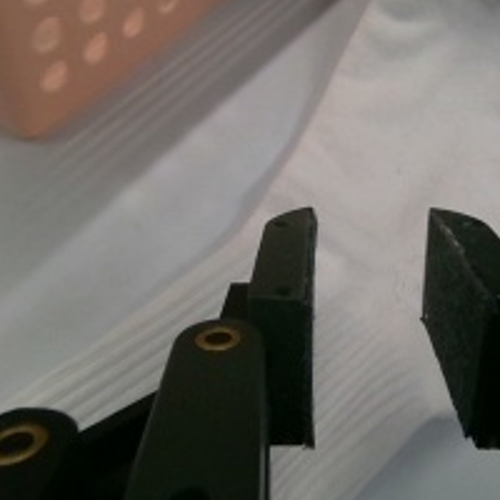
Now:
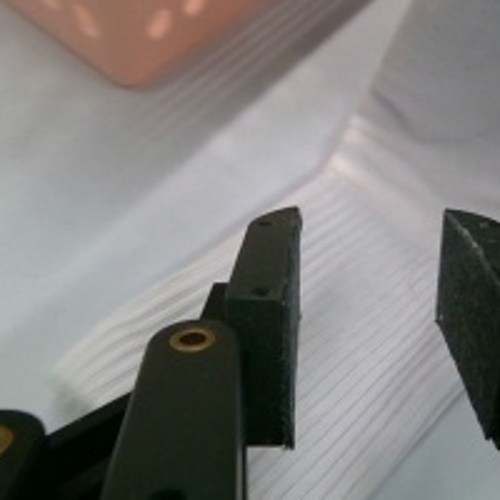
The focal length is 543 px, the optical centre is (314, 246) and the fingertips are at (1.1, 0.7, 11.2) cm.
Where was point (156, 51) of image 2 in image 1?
[57, 101]
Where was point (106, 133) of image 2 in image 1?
[5, 190]
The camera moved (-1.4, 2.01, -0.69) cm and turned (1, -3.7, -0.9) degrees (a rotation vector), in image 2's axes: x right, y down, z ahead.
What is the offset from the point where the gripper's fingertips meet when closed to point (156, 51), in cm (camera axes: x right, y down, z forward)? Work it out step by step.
In image 1: (57, 101)
Lens distortion: small
Without the rotation = (57, 101) rotated by (-1, 3.7, 0.9) degrees = (102, 111)
Disparity in y = 111 − 51 = 60 px
Pixels from centre = 111 − 246 = -135 px
Depth = (focal length × move down − pixels from centre × move ahead) ÷ disparity = (543 × 2.01 − (-135) × (-0.69)) ÷ 60 = (1091.43 − 93.15) ÷ 60 = 998.28 ÷ 60 = 16.6 cm
Right of the camera = (x − centre x) × depth ÷ focal length = (156 − 314) × 16.6 ÷ 543 = -4.8 cm
Down from the camera = (y − centre y) × depth ÷ focal length = (51 − 246) × 16.6 ÷ 543 = -6.0 cm
From the fingertips = (right, down, depth) − fingertips = (-4.8, -6.0, 16.6) − (1.1, 0.7, 11.2) = (-5.9, -6.7, 5.4) cm
If I closed now, would that point be between the fingertips? no
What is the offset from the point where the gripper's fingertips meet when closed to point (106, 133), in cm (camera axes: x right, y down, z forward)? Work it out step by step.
In image 1: (5, 190)
Lens distortion: small
Without the rotation = (5, 190) rotated by (-1, 3.7, 0.9) degrees = (51, 197)
Disparity in y = 197 − 133 = 64 px
Pixels from centre = 197 − 246 = -49 px
Depth = (focal length × move down − pixels from centre × move ahead) ÷ disparity = (543 × 2.01 − (-49) × (-0.69)) ÷ 64 = (1091.43 − 33.81) ÷ 64 = 1057.62 ÷ 64 = 16.5 cm
Right of the camera = (x − centre x) × depth ÷ focal length = (106 − 314) × 16.5 ÷ 543 = -6.3 cm
Down from the camera = (y − centre y) × depth ÷ focal length = (133 − 246) × 16.5 ÷ 543 = -3.4 cm
From the fingertips = (right, down, depth) − fingertips = (-6.3, -3.4, 16.5) − (1.1, 0.7, 11.2) = (-7.4, -4.1, 5.3) cm
If I closed now, would that point be between the fingertips? no
